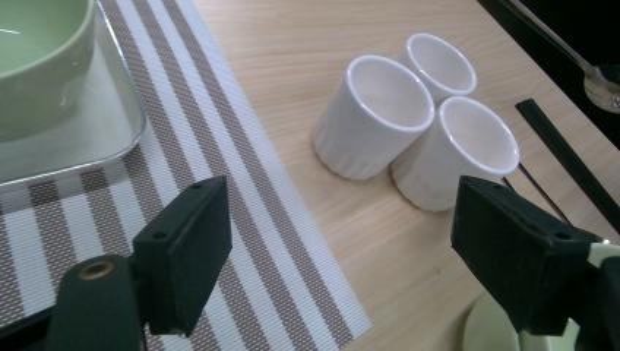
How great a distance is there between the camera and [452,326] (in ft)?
0.692

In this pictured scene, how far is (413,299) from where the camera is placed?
0.211 m

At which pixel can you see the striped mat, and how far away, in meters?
(221, 167), 0.208 meters

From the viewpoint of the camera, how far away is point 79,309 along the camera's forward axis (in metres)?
0.052

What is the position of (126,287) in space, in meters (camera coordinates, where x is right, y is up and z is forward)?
(-0.033, -0.020, 0.057)

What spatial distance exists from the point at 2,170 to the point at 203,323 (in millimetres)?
130

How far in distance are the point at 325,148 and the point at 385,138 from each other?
0.158 feet

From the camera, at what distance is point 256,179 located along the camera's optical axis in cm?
21.3

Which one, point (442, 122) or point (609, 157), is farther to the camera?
point (609, 157)

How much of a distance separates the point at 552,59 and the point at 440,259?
46.8 cm

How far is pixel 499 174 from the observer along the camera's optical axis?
0.199m

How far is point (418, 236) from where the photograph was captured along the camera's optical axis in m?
0.238

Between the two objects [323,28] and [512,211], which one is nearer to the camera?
[512,211]

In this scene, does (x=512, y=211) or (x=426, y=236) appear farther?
(x=426, y=236)

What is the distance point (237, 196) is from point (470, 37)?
0.413 m

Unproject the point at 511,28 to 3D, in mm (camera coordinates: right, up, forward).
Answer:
(331, 243, 518)

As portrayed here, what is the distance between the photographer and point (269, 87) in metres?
0.259

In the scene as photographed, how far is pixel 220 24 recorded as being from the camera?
0.276 meters
